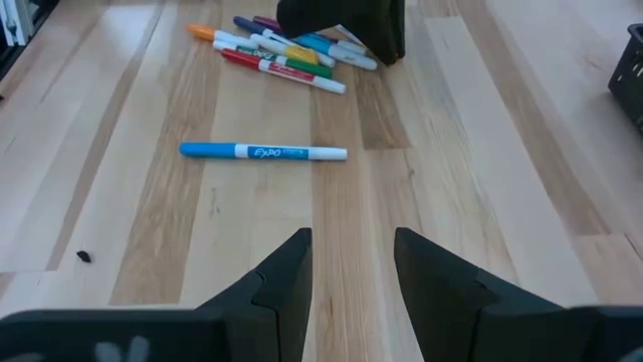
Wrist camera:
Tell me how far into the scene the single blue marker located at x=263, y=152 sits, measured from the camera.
260 millimeters
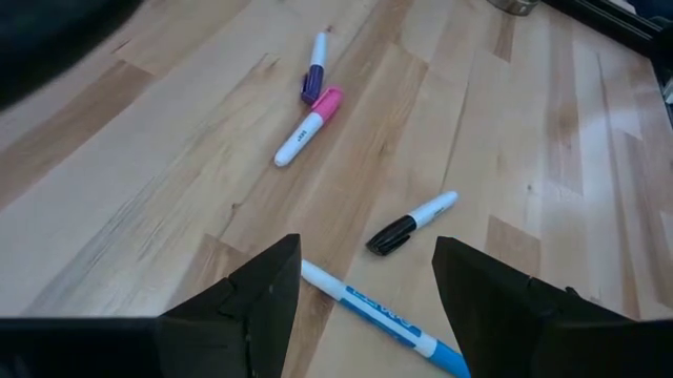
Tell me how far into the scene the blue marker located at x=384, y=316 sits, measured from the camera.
190 millimeters
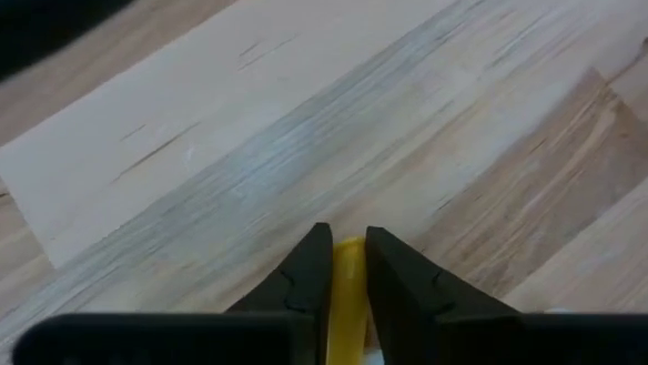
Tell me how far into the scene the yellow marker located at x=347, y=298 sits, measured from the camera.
103 millimeters
